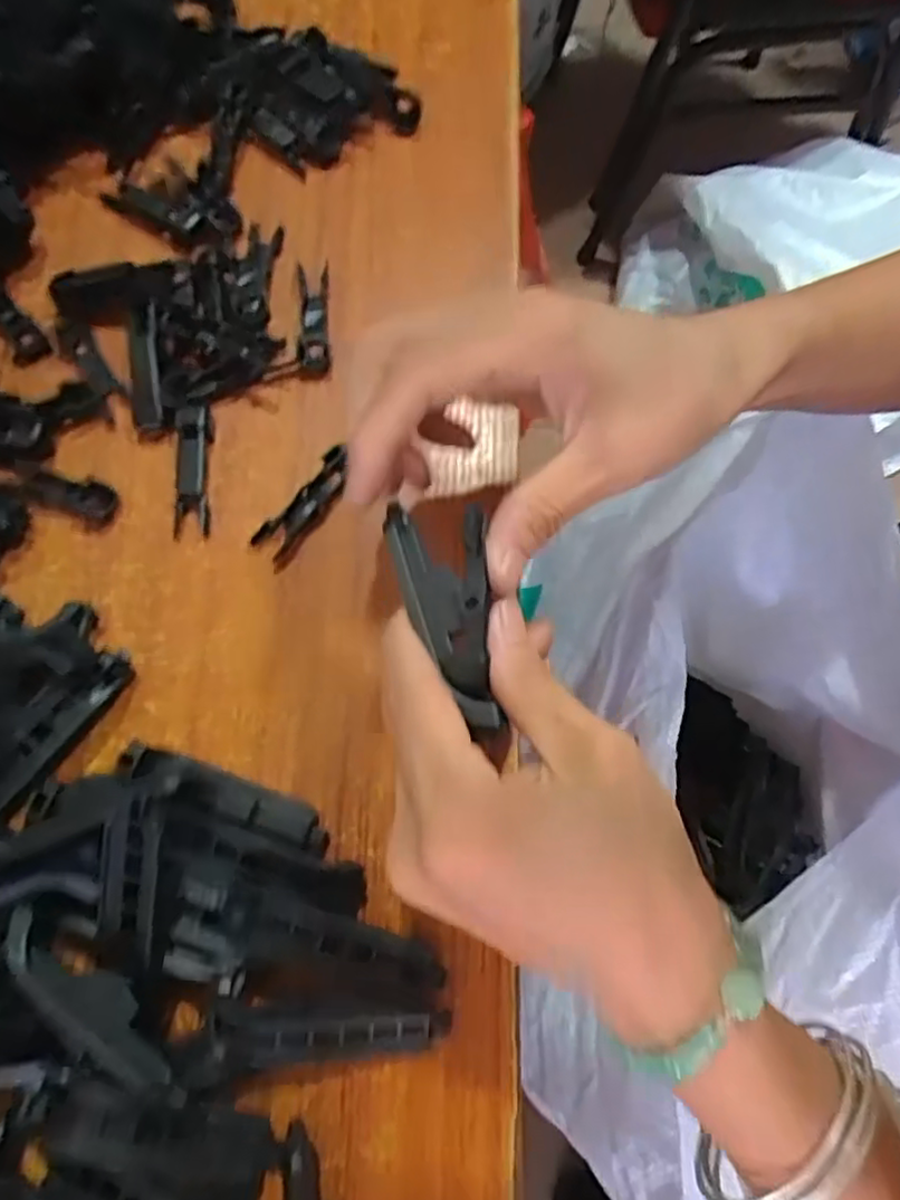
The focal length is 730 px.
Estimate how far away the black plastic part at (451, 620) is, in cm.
20.9
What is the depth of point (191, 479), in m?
0.294
